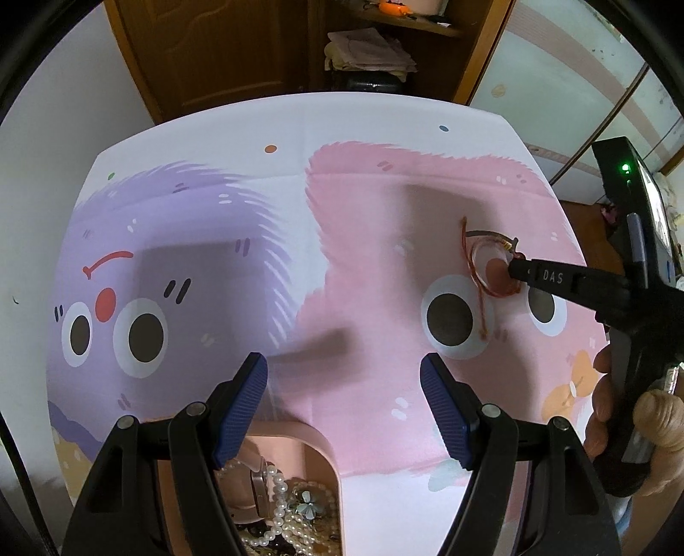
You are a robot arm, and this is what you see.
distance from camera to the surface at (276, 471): 14.6 centimeters
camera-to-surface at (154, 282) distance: 18.6 centimeters
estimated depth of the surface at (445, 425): 8.3 centimeters
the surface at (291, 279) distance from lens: 19.5 centimeters
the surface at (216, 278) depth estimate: 19.1 centimeters
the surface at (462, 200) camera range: 23.3 centimeters
